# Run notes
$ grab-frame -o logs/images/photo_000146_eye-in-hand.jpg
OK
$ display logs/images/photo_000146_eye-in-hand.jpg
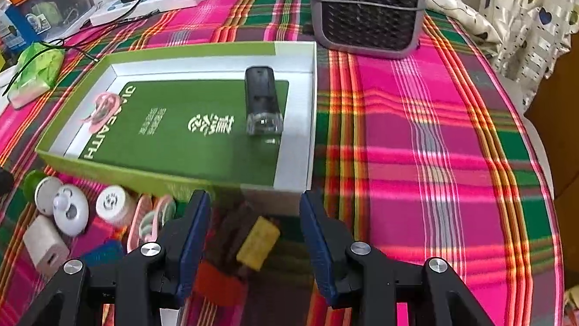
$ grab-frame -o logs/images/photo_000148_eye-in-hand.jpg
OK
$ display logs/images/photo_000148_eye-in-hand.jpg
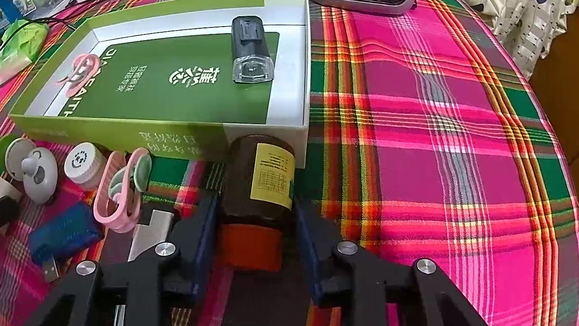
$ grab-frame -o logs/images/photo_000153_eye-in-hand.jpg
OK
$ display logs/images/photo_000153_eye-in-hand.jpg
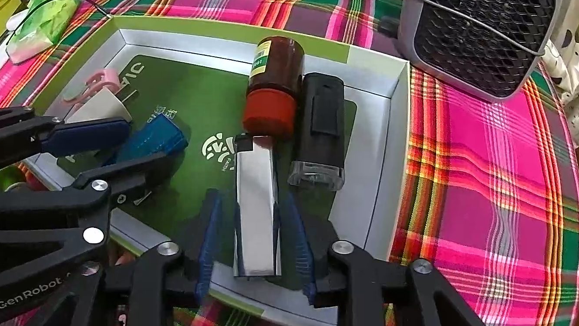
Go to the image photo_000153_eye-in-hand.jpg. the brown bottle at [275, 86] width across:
3 cm
